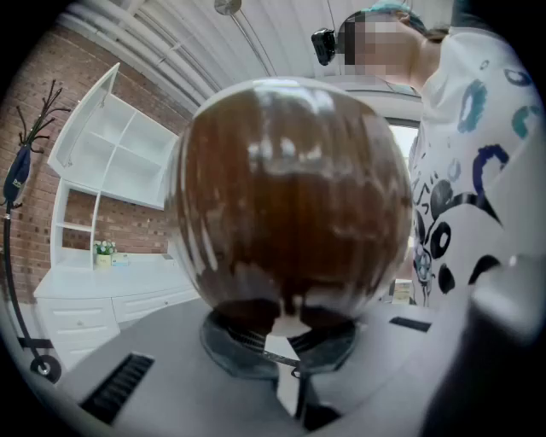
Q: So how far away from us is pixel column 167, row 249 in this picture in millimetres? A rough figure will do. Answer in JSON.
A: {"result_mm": 1130}
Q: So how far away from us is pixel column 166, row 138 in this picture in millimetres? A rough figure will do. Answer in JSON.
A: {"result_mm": 886}
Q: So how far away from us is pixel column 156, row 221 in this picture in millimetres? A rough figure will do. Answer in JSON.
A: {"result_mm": 1030}
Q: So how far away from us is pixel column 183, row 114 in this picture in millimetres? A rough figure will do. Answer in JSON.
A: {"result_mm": 1116}
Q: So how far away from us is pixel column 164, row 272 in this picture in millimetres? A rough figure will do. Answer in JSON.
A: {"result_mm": 834}
